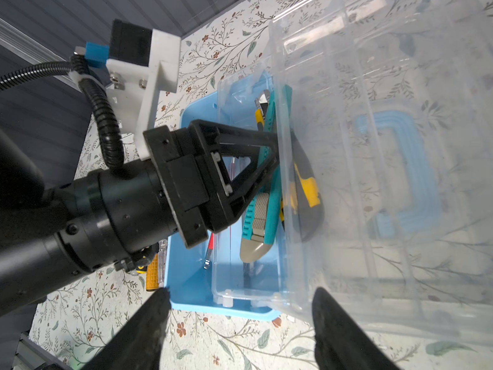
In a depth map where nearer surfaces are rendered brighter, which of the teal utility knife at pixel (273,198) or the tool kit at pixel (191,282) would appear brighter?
the teal utility knife

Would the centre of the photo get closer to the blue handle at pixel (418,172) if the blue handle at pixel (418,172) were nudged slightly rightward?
no

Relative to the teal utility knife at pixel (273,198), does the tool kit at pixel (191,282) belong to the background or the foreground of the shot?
the background

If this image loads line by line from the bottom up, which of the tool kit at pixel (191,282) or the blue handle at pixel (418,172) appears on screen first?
the tool kit

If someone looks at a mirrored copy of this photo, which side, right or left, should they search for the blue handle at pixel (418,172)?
left

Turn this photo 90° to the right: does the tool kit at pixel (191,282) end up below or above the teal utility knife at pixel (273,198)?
above

